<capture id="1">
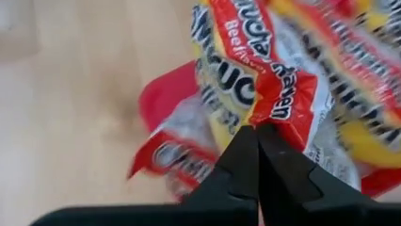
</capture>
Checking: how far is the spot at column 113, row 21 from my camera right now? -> ~28.3 cm
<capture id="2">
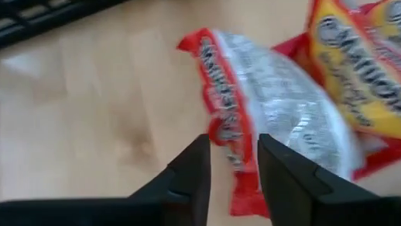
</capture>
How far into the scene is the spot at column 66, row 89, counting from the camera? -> ~33.0 cm
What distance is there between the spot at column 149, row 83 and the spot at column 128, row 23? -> ~9.6 cm
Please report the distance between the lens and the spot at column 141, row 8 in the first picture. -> ~28.0 cm
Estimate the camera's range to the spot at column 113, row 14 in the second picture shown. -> ~35.0 cm
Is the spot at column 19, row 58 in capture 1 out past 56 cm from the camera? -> no
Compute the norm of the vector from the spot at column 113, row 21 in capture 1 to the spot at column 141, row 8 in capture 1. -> ~2.7 cm
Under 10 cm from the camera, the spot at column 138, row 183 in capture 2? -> no
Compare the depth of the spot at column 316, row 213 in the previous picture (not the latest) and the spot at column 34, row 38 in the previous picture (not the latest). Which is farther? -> the spot at column 34, row 38 in the previous picture (not the latest)
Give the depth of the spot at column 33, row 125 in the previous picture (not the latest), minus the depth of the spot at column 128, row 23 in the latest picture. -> -5.9 cm
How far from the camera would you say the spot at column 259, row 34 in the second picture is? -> ~30.0 cm
